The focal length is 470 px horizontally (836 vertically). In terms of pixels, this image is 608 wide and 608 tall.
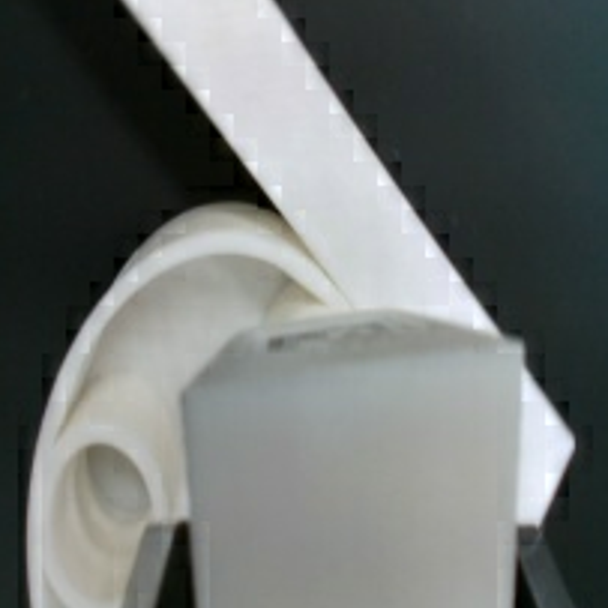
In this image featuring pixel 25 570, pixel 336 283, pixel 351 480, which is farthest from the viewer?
pixel 25 570

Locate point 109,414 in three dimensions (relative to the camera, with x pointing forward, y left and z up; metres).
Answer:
(0.130, 0.053, -0.017)

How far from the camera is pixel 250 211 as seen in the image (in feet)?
0.440

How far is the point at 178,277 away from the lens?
5.33 inches

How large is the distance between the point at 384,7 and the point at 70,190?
9.6cm

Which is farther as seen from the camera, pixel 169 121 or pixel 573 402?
pixel 573 402

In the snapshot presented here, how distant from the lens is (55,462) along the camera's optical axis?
0.124 meters

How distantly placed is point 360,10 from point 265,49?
0.042 meters

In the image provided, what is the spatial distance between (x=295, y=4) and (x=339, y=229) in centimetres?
4.4

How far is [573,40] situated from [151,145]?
130mm

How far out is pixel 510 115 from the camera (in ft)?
0.485

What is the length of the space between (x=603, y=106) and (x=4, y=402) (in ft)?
0.633

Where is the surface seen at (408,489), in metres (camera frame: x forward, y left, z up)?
(0.065, -0.014, -0.014)

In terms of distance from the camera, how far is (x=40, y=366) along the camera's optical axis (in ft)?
0.468

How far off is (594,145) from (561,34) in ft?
0.078

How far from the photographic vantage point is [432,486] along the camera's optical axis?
0.214 ft

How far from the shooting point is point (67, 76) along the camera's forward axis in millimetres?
132

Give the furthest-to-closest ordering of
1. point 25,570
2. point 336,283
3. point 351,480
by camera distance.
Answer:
point 25,570 → point 336,283 → point 351,480

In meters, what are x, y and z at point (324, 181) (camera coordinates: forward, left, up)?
(0.115, -0.005, 0.017)

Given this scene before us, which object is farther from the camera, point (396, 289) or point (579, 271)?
point (579, 271)

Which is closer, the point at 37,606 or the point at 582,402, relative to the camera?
the point at 37,606

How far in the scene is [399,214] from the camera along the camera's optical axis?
118 mm

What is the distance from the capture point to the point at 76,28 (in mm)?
130
